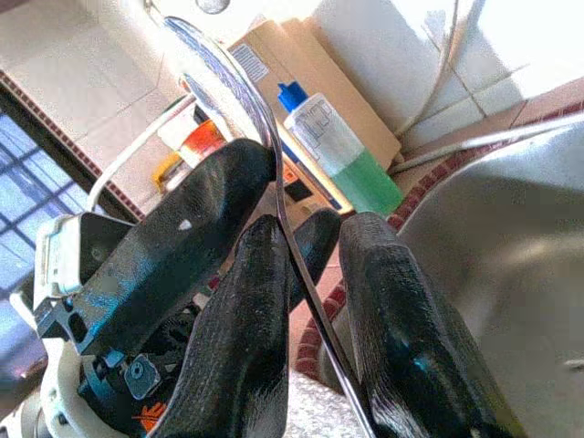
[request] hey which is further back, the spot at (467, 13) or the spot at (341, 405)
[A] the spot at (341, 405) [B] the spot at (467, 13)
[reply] [B]
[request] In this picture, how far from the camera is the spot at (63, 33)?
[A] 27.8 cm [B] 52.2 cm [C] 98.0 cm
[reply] [C]
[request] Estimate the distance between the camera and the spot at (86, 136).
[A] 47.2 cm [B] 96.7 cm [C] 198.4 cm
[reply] [B]
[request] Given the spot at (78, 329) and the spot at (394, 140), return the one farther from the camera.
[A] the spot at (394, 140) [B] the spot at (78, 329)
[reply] [A]
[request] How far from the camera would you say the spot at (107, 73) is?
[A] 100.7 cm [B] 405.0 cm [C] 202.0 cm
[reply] [A]
